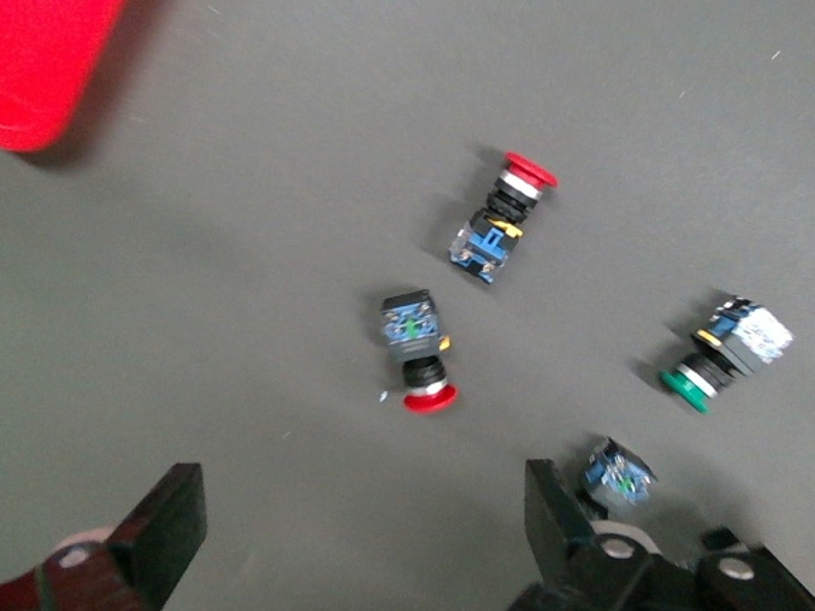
Q1. If I'm the end effector, what's the offset to the red tray near x=30, y=7 from my fingertips?
A1. 22.1cm to the left, 22.2cm up and 19.5cm forward

